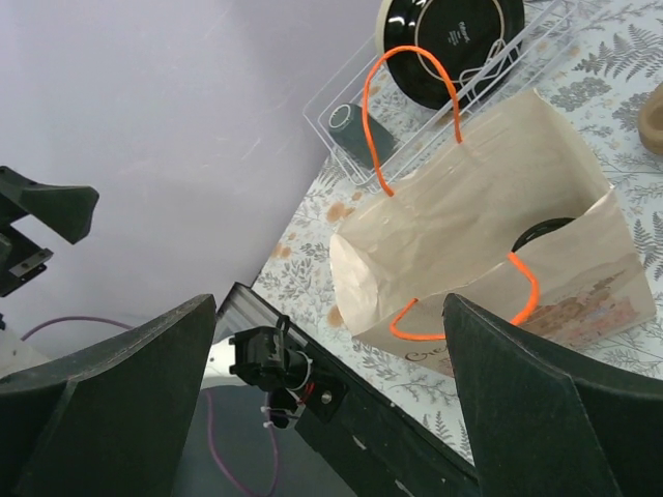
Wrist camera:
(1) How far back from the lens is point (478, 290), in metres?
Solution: 0.284 metres
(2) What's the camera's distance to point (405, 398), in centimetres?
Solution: 56.5 centimetres
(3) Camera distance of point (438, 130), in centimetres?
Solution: 72.5 centimetres
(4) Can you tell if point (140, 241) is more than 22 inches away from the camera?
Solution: Yes
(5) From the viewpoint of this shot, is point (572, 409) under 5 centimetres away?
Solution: No
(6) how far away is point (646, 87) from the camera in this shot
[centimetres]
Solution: 52.4 centimetres
